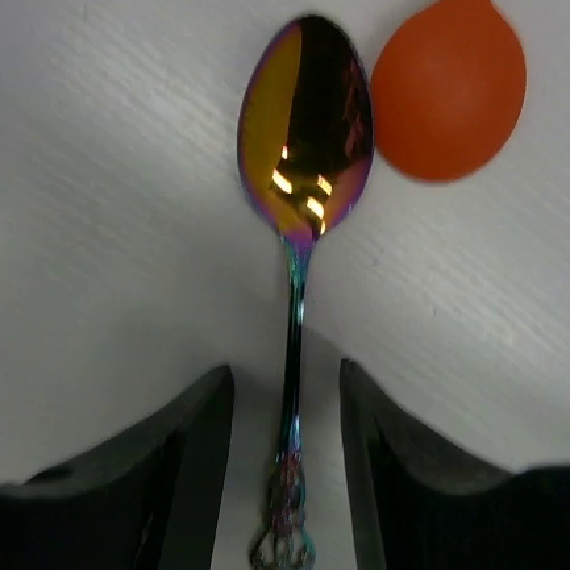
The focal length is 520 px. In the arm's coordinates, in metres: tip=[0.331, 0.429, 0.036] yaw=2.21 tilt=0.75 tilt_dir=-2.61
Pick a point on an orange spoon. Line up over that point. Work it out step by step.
Orange spoon: pixel (449, 95)
Spot straight below the gripper: (284, 369)
Offset right in the picture ≈ 0.041 m
Offset up in the picture ≈ 0.072 m
Picture right, in the arm's axes = (cos(yaw), sin(yaw)) = (cos(2.21), sin(2.21)) = (-0.597, 0.803)
Picture up, in the arm's axes = (-sin(yaw), cos(yaw)) = (-0.803, -0.597)
Move = offset right × picture right + offset up × picture up = 0.041 × (-0.597, 0.803) + 0.072 × (-0.803, -0.597) = (-0.082, -0.010) m
Goal = tip + move = (0.331, 0.429) + (-0.082, -0.010) = (0.249, 0.419) m
Length of the move = √((-0.082)² + (-0.010)²) = 0.083 m
Lined up before moving (within 0.02 m)? 0.083 ≥ 0.02, so no
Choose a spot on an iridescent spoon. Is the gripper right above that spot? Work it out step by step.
Iridescent spoon: pixel (296, 299)
Spot straight below the gripper: (284, 369)
Offset right in the picture ≈ 0.004 m
Offset up in the picture ≈ 0.021 m
Picture right, in the arm's axes = (cos(yaw), sin(yaw)) = (cos(2.21), sin(2.21)) = (-0.597, 0.803)
Picture up, in the arm's axes = (-sin(yaw), cos(yaw)) = (-0.803, -0.597)
Move = offset right × picture right + offset up × picture up = 0.004 × (-0.597, 0.803) + 0.021 × (-0.803, -0.597) = (-0.019, -0.009) m
Goal = tip + move = (0.331, 0.429) + (-0.019, -0.009) = (0.312, 0.420) m
Length of the move = √((-0.019)² + (-0.009)²) = 0.021 m
Lined up (within 0.02 m)? 0.021 ≥ 0.02, so no
